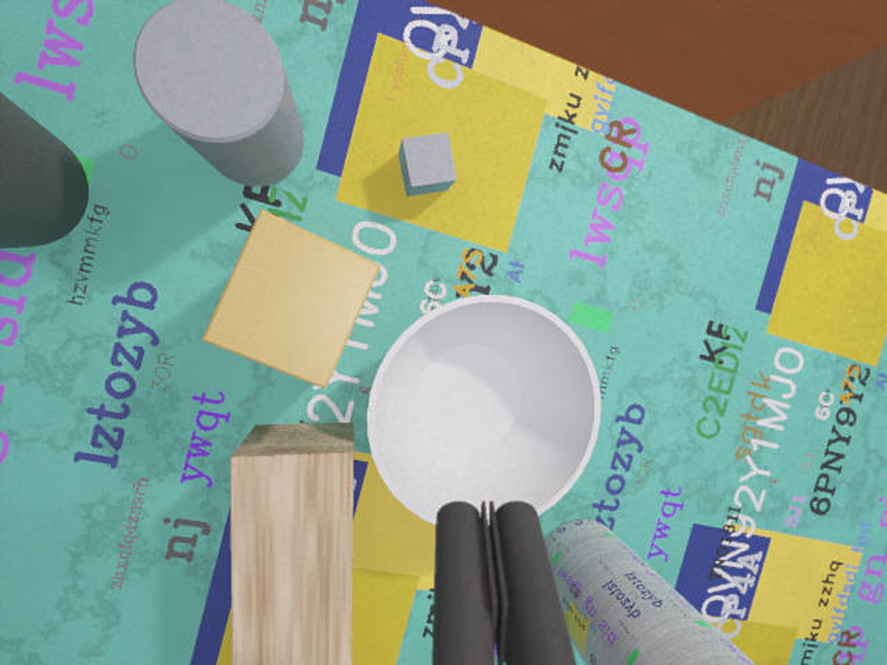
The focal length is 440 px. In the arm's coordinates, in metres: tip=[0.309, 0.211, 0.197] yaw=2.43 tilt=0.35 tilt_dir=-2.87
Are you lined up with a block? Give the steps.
Block: pixel (293, 545)
Spot straight below the gripper: (422, 416)
Error right in the picture ≈ -0.059 m
Error up in the picture ≈ -0.039 m
Picture right, in the arm's axes = (cos(yaw), sin(yaw)) = (cos(2.43), sin(2.43)) = (-0.757, 0.653)
Picture up, in the arm's axes = (-sin(yaw), cos(yaw)) = (-0.653, -0.757)
Move = error right × picture right + error up × picture up = -0.059 × (-0.757, 0.653) + (-0.039) × (-0.653, -0.757) = (0.070, -0.009) m
Target = tip + move = (0.309, 0.211) + (0.070, -0.009) = (0.379, 0.202) m
Distance to move = √(0.070² + (-0.009)²) = 0.071 m
Lined up (within 0.02 m)? 0.071 ≥ 0.02, so no
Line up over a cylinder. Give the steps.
Cylinder: pixel (221, 89)
Spot straight below the gripper: (422, 416)
Error right in the picture ≈ -0.074 m
Error up in the picture ≈ 0.129 m
Picture right, in the arm's axes = (cos(yaw), sin(yaw)) = (cos(2.43), sin(2.43)) = (-0.757, 0.653)
Picture up, in the arm's axes = (-sin(yaw), cos(yaw)) = (-0.653, -0.757)
Move = error right × picture right + error up × picture up = -0.074 × (-0.757, 0.653) + 0.129 × (-0.653, -0.757) = (-0.028, -0.146) m
Target = tip + move = (0.309, 0.211) + (-0.028, -0.146) = (0.281, 0.065) m
Distance to move = √((-0.028)² + (-0.146)²) = 0.149 m
Lined up before moving (within 0.02 m)? 0.149 ≥ 0.02, so no
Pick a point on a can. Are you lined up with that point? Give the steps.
Can: pixel (627, 606)
Spot straight below the gripper: (422, 416)
Error right in the picture ≈ 0.077 m
Error up in the picture ≈ -0.067 m
Picture right, in the arm's axes = (cos(yaw), sin(yaw)) = (cos(2.43), sin(2.43)) = (-0.757, 0.653)
Picture up, in the arm's axes = (-sin(yaw), cos(yaw)) = (-0.653, -0.757)
Move = error right × picture right + error up × picture up = 0.077 × (-0.757, 0.653) + (-0.067) × (-0.653, -0.757) = (-0.015, 0.101) m
Target = tip + move = (0.309, 0.211) + (-0.015, 0.101) = (0.294, 0.312) m
Distance to move = √((-0.015)² + 0.101²) = 0.102 m
Lined up (within 0.02 m)? 0.102 ≥ 0.02, so no
